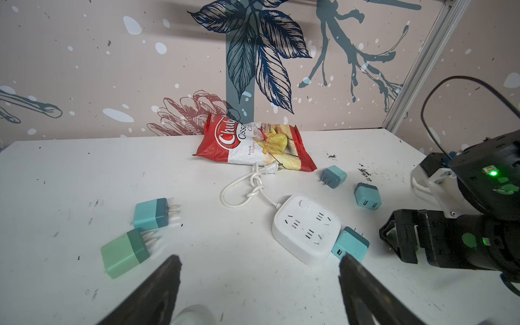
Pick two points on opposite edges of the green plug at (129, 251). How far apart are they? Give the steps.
Physical span ≈ 4.3 cm
Edges: (120, 236), (137, 264)
Span in the image = √((137 − 120)² + (264 − 236)²) = 33 px
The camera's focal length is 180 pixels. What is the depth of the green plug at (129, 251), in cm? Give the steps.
Distance = focal length × physical span / span in the image = 180 × 4.3 / 33 = 23.5 cm
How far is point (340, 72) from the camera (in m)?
0.589
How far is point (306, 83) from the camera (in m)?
0.580
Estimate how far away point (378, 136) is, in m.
0.660
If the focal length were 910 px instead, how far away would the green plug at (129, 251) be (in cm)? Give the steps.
Distance = focal length × physical span / span in the image = 910 × 4.3 / 33 = 118.6 cm
